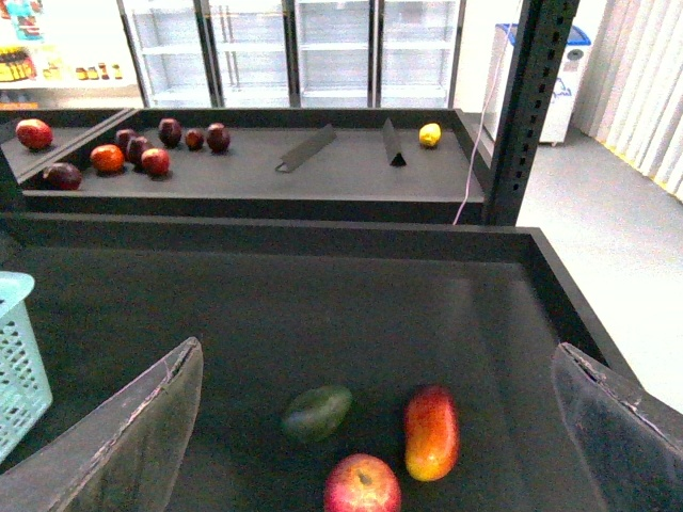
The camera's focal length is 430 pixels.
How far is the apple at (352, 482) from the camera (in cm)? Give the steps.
True span ≈ 7.2 cm
Edge pixels: (327, 482), (398, 482)
Span in pixels = 398 - 327 = 71 px
Distance from the camera = focal length * true span / span in pixels = 430 * 7.2 / 71 = 43.6 cm
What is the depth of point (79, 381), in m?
0.58
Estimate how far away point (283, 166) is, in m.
1.20
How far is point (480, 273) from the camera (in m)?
0.81
